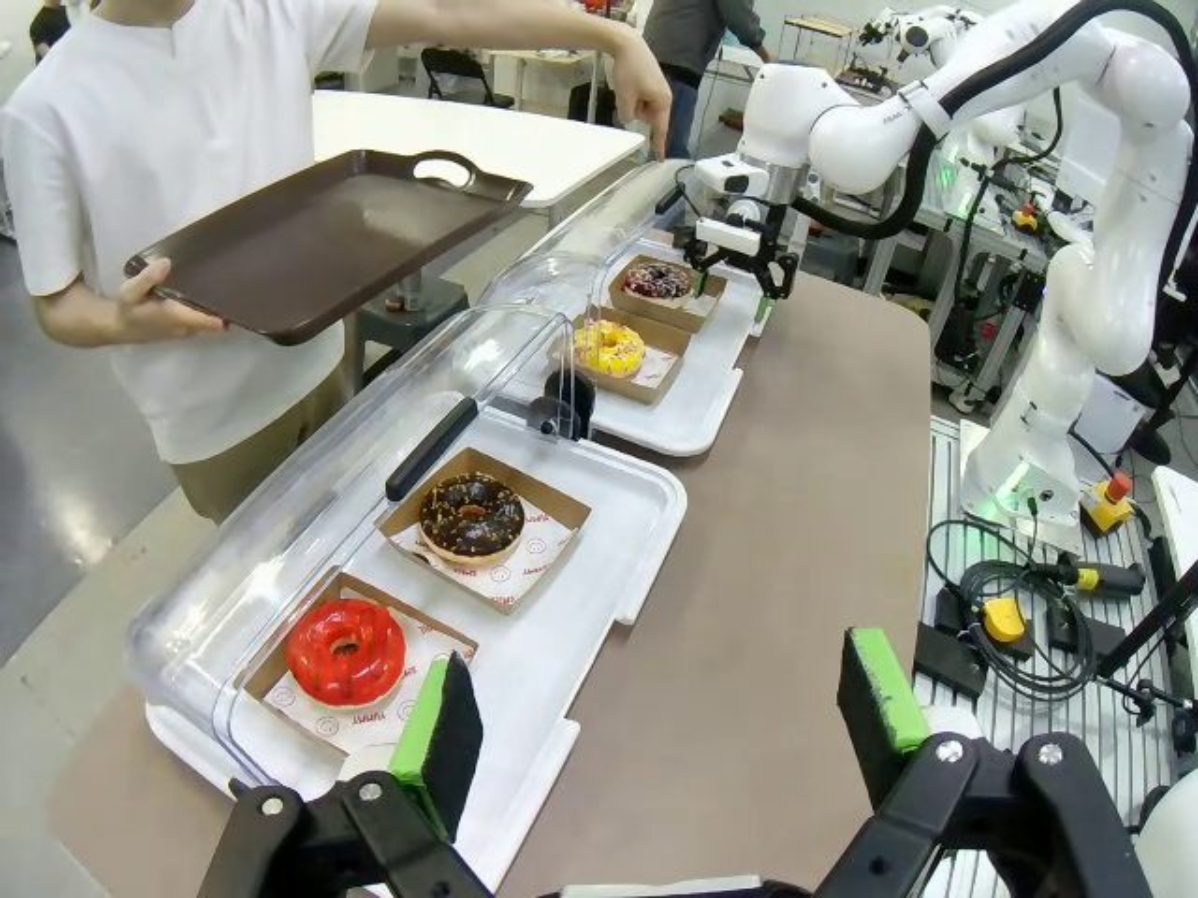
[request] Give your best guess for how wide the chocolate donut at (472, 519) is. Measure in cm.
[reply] 9.0 cm.
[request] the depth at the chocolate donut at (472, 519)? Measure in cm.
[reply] 57.9 cm.
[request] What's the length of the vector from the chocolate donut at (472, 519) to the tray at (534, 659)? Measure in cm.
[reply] 13.6 cm.
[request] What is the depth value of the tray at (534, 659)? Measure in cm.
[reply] 51.6 cm.
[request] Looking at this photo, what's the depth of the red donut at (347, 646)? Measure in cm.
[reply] 47.3 cm.
